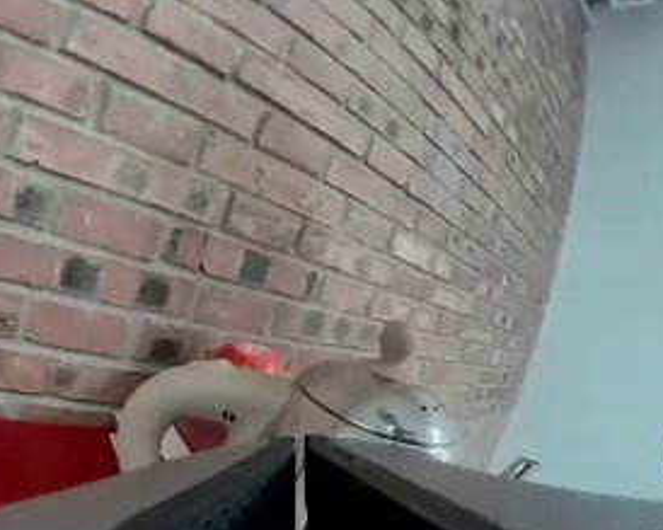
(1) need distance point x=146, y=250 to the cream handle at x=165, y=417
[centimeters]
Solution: 23.3
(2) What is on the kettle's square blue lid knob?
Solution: The knob is rounded and beige, not square and blue.
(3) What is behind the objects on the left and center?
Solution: It is a brick wall.
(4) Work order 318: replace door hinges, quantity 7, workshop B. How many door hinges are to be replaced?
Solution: 7 hinges
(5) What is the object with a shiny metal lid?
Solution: It is a kettle.
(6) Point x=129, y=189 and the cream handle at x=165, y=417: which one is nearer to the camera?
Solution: cream handle at x=165, y=417
